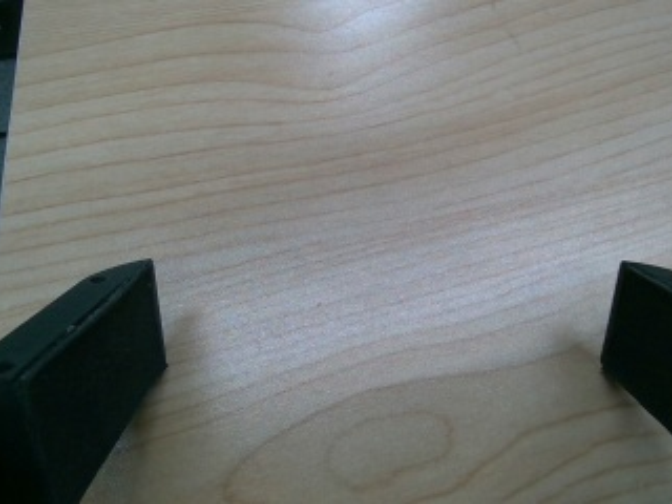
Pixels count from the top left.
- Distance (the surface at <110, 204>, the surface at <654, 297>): 12 cm
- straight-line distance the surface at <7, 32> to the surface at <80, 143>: 137 cm
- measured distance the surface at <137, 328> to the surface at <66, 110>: 9 cm
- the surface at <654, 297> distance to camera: 7 cm
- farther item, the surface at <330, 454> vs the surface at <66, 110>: the surface at <66, 110>
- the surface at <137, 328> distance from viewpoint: 8 cm
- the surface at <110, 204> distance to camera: 12 cm
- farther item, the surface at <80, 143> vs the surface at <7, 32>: the surface at <7, 32>
